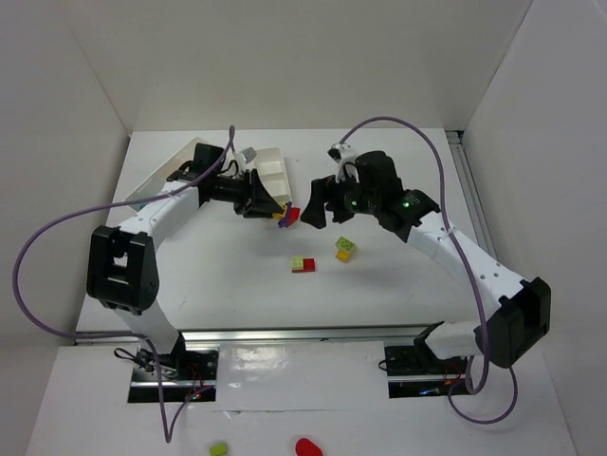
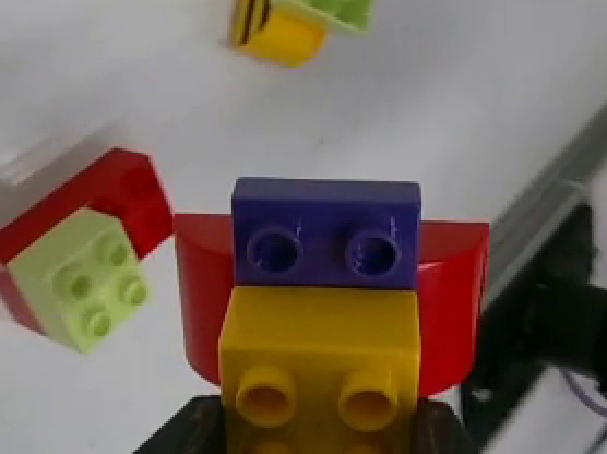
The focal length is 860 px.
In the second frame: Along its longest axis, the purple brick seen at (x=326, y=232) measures 3.2 centimetres.
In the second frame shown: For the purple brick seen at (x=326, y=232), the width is 1.8 centimetres.
